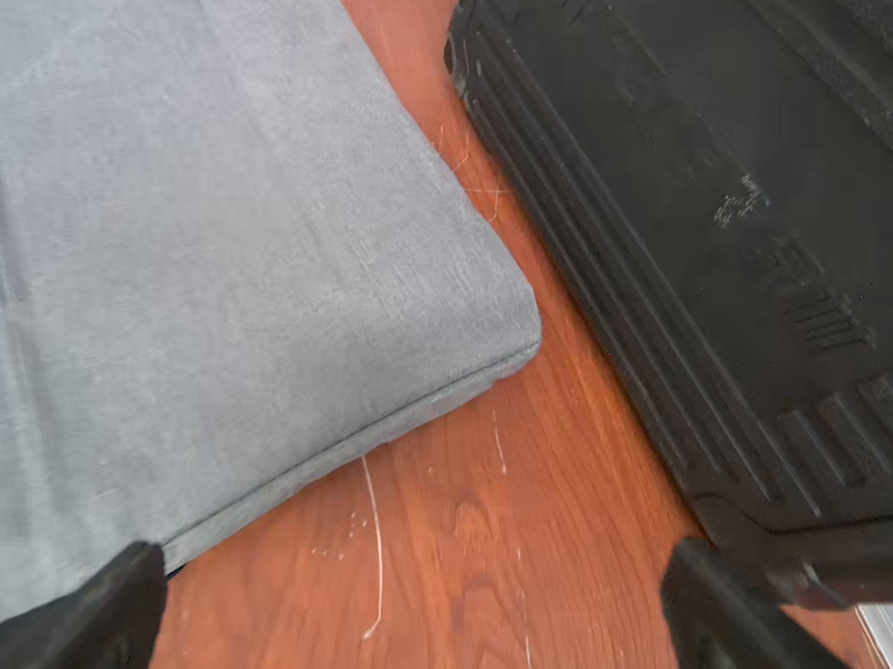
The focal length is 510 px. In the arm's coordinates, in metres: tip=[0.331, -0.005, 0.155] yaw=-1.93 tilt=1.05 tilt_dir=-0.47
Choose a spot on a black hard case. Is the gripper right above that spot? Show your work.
Black hard case: pixel (817, 147)
Going straight down, the gripper lands at: (360, 609)
Gap right in the image ≈ 0.129 m
Gap up in the image ≈ 0.122 m
Image right, in the arm's axes = (cos(yaw), sin(yaw)) = (cos(-1.93), sin(-1.93)) = (-0.352, -0.936)
Image up, in the arm's axes = (-sin(yaw), cos(yaw)) = (0.936, -0.352)
Move = gap right × image right + gap up × image up = 0.129 × (-0.352, -0.936) + 0.122 × (0.936, -0.352) = (0.069, -0.164) m
Target = tip + move = (0.331, -0.005) + (0.069, -0.164) = (0.400, -0.169) m
Distance to move = √(0.069² + (-0.164)²) = 0.178 m
Lined up (within 0.02 m)? 0.178 ≥ 0.02, so no
